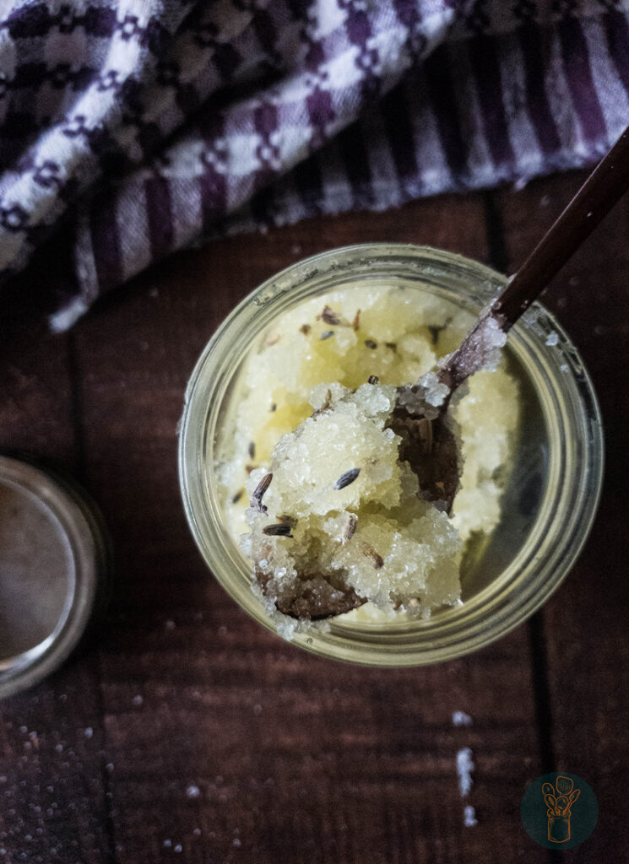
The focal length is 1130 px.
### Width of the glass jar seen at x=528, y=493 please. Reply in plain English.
I'd say 81 millimeters.

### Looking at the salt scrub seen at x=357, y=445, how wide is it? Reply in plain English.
59 millimeters

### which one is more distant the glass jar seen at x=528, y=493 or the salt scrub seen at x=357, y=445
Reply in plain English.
The glass jar lies farther out.

